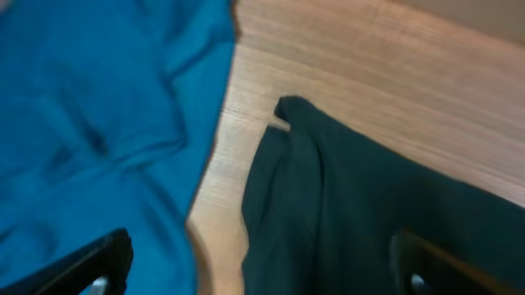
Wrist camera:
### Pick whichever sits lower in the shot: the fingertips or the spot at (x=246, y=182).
The fingertips

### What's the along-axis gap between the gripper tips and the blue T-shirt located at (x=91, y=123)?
Approx. 16.8 cm

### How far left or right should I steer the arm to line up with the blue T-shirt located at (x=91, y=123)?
Left 16.5 cm

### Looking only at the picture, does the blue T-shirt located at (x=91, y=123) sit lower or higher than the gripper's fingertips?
Higher

